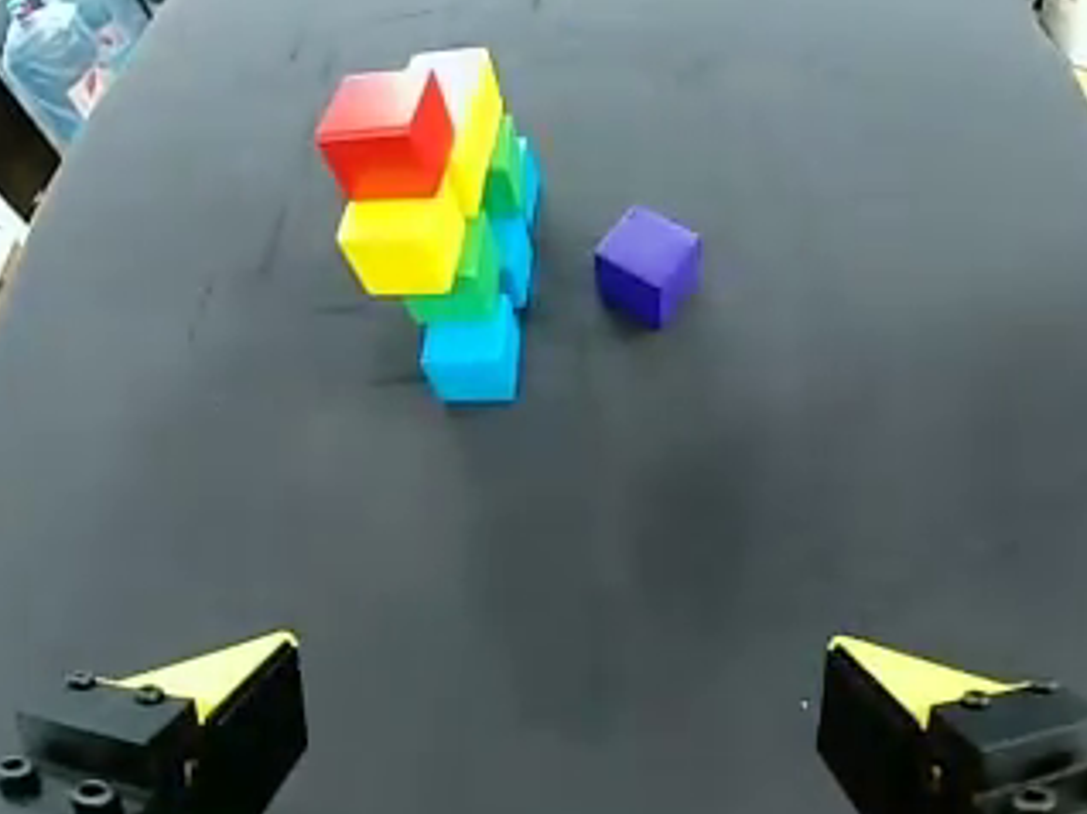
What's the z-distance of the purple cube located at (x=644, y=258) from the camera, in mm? 267
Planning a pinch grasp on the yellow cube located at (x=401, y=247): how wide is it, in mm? 37
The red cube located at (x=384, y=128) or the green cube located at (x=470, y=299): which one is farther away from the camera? green cube
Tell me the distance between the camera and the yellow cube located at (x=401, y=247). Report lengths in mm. 212
